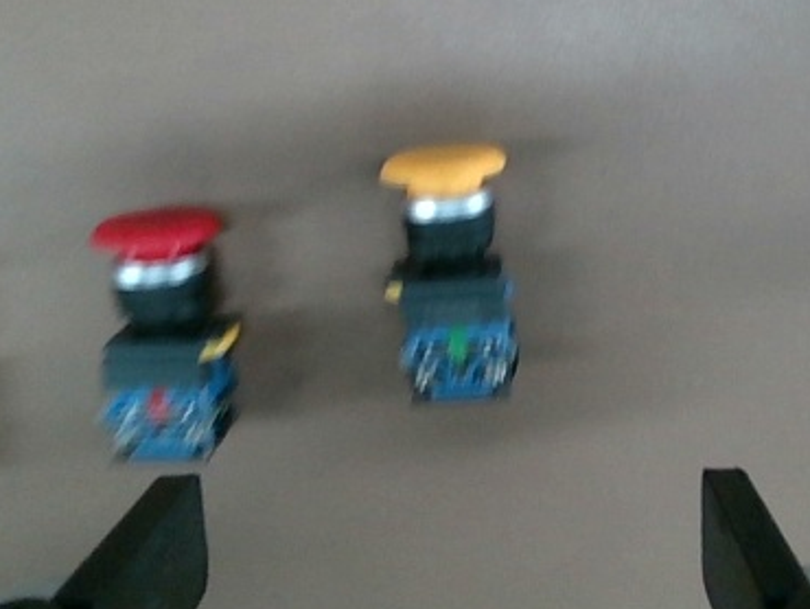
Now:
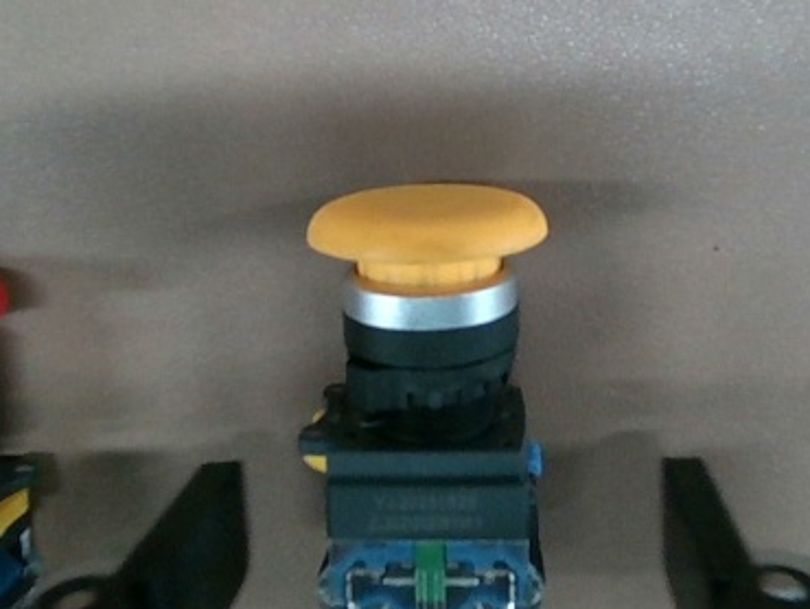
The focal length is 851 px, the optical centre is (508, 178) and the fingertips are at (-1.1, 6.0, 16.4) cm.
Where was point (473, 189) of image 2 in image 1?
[465, 145]
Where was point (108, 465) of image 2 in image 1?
[275, 318]
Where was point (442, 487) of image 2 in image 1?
[460, 299]
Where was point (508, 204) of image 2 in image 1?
[484, 151]
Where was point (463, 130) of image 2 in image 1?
[460, 113]
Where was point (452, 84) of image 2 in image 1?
[453, 88]
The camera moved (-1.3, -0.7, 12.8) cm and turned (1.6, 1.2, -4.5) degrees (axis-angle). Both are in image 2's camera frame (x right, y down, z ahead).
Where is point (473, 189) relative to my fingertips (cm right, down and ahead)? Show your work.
In image 1: (465, 145)
Lens distortion: small
With the camera's turn undone = (465, 145) rotated by (-1.6, -1.2, 4.5) degrees = (449, 165)
Parallax in x = 449 - 473 = -24 px
Pixels from centre = 449 - 508 = -59 px
Depth = (focal length * move right - pixels from centre * move ahead) / parallax = (851 * (-1.3) - (-59) * 12.8) / (-24) = (-1106.3 - (-755.2)) / (-24) = -351.1 / (-24) = 14.6 cm
Right of the camera = (x - centre x) * depth / focal length = (473 - 508) * 14.6 / 851 = -0.6 cm
Down from the camera = (y - centre y) * depth / focal length = (189 - 178) * 14.6 / 851 = 0.2 cm
Offset = (right, down, depth) - fingertips = (-0.6, 0.2, 14.6) - (-1.1, 6.0, 16.4) = (0.5, -5.8, -1.8) cm
Would closing now pinch that exact spot? no
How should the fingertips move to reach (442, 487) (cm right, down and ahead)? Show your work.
In image 1: (460, 299)
Lens distortion: small
With the camera's turn undone = (460, 299) rotated by (-1.6, -1.2, 4.5) degrees = (432, 319)
Parallax in y = 319 - 487 = -168 px
Pixels from centre = 319 - 178 = 141 px
Depth = (focal length * move down - pixels from centre * move ahead) / parallax = (851 * (-0.7) - 141 * 12.8) / (-168) = (-595.7 - 1804.8) / (-168) = -2400.5 / (-168) = 14.3 cm
Right of the camera = (x - centre x) * depth / focal length = (442 - 508) * 14.3 / 851 = -1.1 cm
Down from the camera = (y - centre y) * depth / focal length = (487 - 178) * 14.3 / 851 = 5.2 cm
Offset = (right, down, depth) - fingertips = (-1.1, 5.2, 14.3) - (-1.1, 6.0, 16.4) = (0.0, -0.8, -2.1) cm
Would closing now pinch that exact spot? yes
